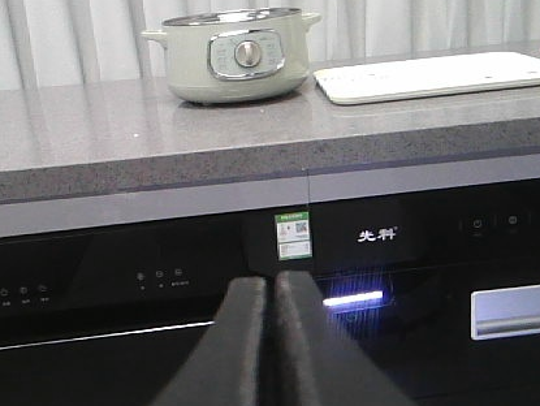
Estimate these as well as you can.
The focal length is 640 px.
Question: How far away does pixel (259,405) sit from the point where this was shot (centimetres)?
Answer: Somewhere near 8.5 cm.

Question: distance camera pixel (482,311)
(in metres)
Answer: Approximately 0.910 m.

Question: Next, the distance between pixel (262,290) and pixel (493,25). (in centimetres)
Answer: My estimate is 144.0 cm.

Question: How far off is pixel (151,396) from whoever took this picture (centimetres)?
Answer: 90.4 cm, roughly.

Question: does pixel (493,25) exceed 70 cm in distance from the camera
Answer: yes

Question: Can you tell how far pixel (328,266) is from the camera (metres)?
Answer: Its depth is about 0.871 m.

